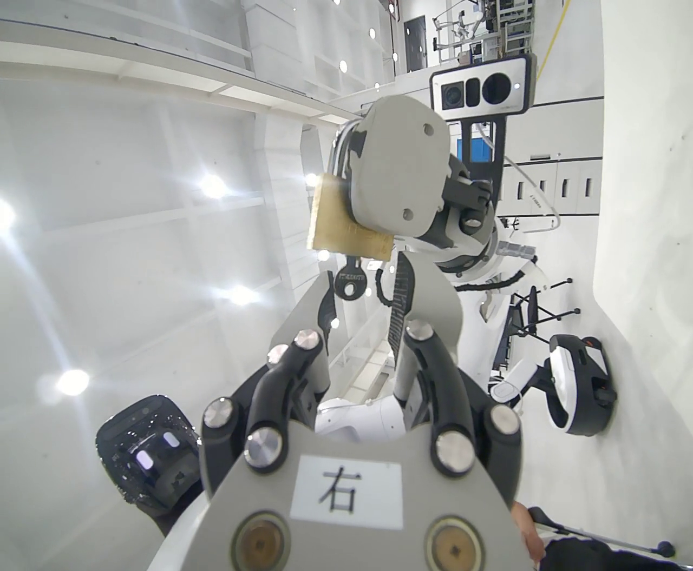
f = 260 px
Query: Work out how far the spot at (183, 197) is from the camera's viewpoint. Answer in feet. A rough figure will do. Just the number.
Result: 10
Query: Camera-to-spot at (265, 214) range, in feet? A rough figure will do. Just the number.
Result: 13
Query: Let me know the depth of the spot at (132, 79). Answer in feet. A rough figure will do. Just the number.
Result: 7
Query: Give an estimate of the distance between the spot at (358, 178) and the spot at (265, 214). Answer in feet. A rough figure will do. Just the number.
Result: 14
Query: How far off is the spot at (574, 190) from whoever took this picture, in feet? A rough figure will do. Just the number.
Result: 6
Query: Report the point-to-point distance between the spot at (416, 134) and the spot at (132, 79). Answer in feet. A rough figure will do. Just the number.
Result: 11
